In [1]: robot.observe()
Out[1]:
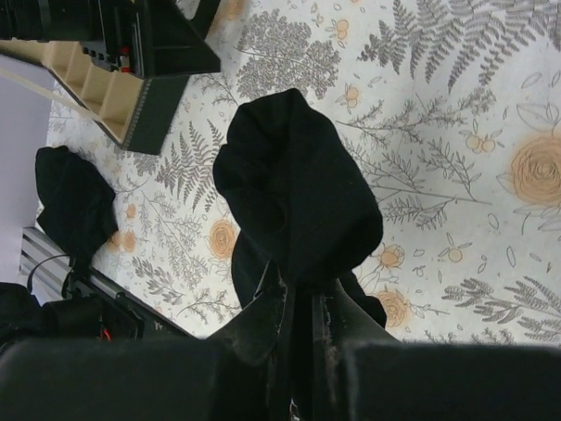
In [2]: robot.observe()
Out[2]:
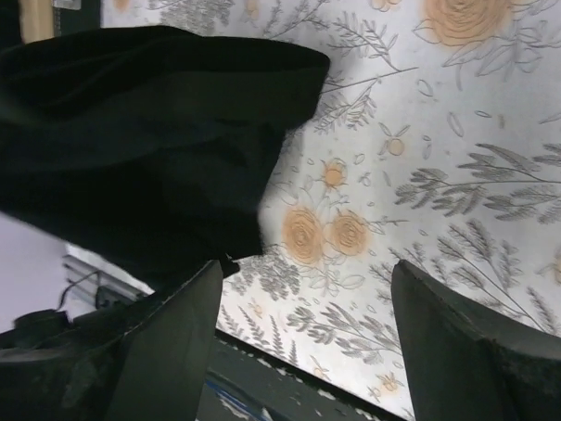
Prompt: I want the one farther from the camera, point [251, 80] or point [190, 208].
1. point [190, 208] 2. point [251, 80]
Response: 1. point [190, 208]

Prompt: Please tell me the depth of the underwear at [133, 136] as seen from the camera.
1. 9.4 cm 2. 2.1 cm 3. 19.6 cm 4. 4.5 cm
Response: 3. 19.6 cm

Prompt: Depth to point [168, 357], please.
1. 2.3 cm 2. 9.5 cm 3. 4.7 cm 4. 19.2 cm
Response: 2. 9.5 cm

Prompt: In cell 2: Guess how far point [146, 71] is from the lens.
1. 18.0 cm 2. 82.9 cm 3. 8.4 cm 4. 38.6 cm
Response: 1. 18.0 cm

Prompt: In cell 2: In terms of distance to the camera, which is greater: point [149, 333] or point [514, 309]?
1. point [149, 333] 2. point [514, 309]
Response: 2. point [514, 309]

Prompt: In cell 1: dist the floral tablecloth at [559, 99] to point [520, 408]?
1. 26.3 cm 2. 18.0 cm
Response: 1. 26.3 cm

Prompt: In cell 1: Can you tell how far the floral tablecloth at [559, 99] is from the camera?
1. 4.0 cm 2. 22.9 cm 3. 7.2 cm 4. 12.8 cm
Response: 2. 22.9 cm

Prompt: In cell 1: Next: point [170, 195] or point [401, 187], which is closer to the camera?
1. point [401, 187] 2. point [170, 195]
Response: 1. point [401, 187]

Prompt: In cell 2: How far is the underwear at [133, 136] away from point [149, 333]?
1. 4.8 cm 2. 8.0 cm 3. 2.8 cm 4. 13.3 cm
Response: 4. 13.3 cm

